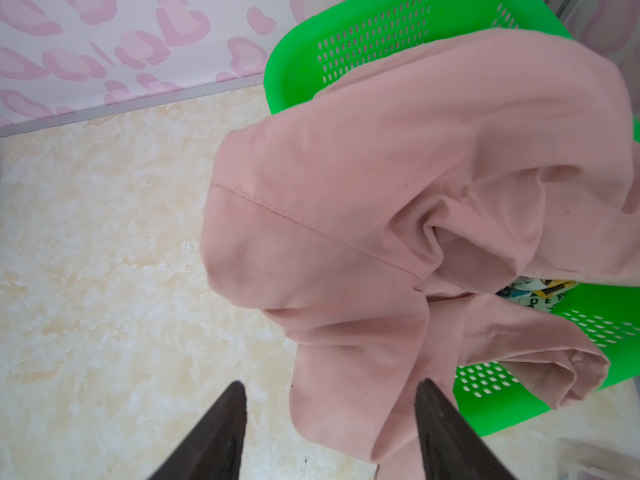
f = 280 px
Prompt: I'd like the distance from the camera to point x=261, y=248.
A. 18.1cm
B. 12.2cm
Response: B.

Prompt: If you measured straight from point x=243, y=249 to point x=291, y=255 with a ruler, what would you get (cm)?
Response: 2.1cm

Prompt: Is point x=638, y=249 less than 8.9cm out from the lens?
A. Yes
B. No
Response: B.

